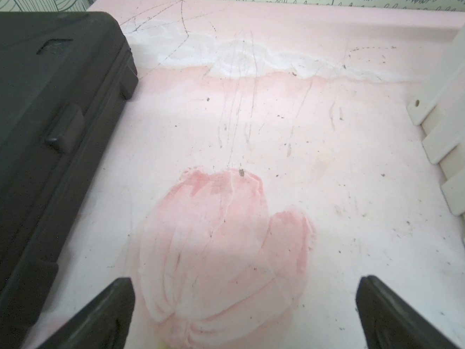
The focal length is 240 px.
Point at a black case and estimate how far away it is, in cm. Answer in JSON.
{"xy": [23, 83], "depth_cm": 14.6}
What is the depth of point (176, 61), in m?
0.267
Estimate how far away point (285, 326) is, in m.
0.129
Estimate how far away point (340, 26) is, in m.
0.307
